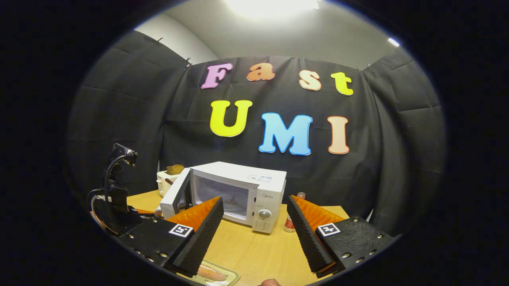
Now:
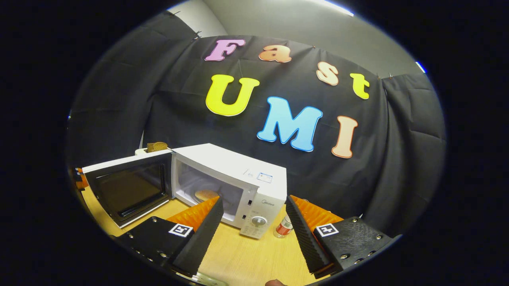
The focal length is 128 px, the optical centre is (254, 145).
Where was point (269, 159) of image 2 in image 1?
[272, 167]
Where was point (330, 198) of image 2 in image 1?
[339, 194]
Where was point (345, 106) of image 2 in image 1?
[332, 106]
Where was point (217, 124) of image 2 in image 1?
[224, 146]
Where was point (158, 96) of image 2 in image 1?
[166, 126]
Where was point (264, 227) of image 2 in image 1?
[270, 220]
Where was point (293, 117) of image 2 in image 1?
[287, 127]
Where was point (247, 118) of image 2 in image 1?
[248, 135]
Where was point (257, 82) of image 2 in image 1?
[250, 103]
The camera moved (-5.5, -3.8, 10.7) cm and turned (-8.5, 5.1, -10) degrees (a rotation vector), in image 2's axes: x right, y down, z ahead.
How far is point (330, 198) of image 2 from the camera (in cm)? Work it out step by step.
Match in image 1: (339, 194)
Lens distortion: too large to triangulate
Depth ≈ 67.6 cm
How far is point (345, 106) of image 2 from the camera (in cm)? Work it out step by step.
Match in image 1: (332, 106)
Lens distortion: too large to triangulate
Depth ≈ 65.4 cm
